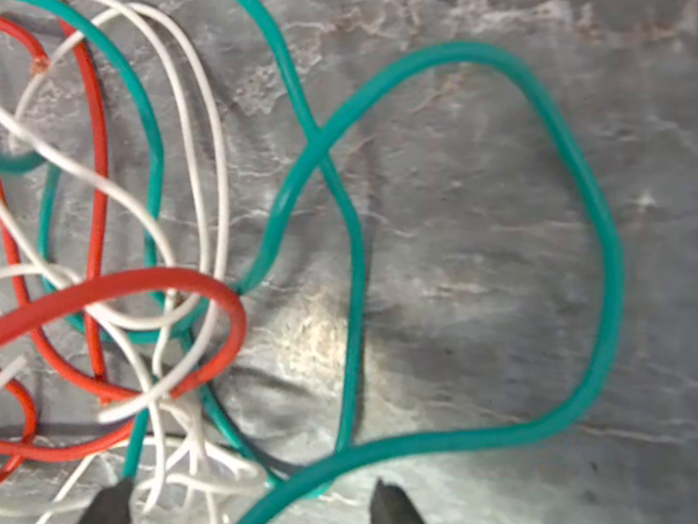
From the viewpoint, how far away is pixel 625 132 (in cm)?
10.6

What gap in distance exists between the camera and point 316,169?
0.12m

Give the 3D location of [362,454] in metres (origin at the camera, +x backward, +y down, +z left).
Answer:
(-0.133, 0.034, -0.001)

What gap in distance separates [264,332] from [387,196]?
0.133 feet

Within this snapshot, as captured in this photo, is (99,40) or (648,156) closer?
(648,156)

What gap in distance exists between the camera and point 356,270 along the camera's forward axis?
126 mm

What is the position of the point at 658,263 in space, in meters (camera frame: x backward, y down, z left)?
(-0.110, -0.001, -0.048)

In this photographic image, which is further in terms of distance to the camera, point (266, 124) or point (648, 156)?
point (266, 124)

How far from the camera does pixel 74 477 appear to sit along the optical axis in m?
0.17

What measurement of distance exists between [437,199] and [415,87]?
0.02 metres

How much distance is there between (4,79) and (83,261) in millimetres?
50

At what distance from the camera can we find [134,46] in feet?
0.43

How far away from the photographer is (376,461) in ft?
0.45

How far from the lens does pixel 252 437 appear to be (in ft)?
0.48

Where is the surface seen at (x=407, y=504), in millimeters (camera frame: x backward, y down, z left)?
(-94, 30, -7)

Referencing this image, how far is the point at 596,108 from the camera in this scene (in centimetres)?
10.6

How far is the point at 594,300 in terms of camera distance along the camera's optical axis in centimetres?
11.4

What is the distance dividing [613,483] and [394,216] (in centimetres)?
5.5

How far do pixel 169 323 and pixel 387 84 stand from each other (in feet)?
0.23

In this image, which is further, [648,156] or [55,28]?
[55,28]

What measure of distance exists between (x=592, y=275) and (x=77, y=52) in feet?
0.38
